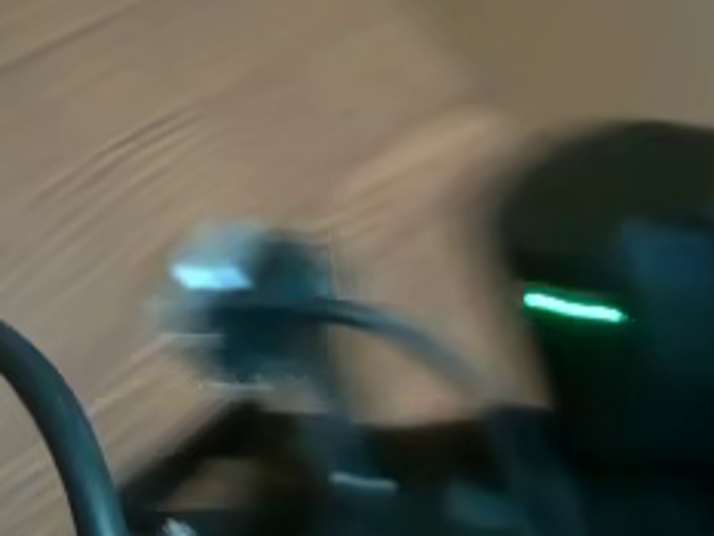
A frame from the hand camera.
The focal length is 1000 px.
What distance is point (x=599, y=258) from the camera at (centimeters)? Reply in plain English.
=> Point (x=599, y=258) lies at roughly 23.6 cm from the camera.
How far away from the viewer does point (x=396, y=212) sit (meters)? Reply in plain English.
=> The depth of point (x=396, y=212) is 0.805 m.
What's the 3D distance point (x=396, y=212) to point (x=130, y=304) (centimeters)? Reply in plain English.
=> The segment joining point (x=396, y=212) and point (x=130, y=304) has a length of 26.5 cm.
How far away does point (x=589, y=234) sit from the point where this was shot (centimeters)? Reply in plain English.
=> Looking through the camera, point (x=589, y=234) is about 23.6 cm away.
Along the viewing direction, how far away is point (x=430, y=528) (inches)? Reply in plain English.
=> Point (x=430, y=528) has a depth from the camera of 10.9 in.
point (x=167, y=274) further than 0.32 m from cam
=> yes
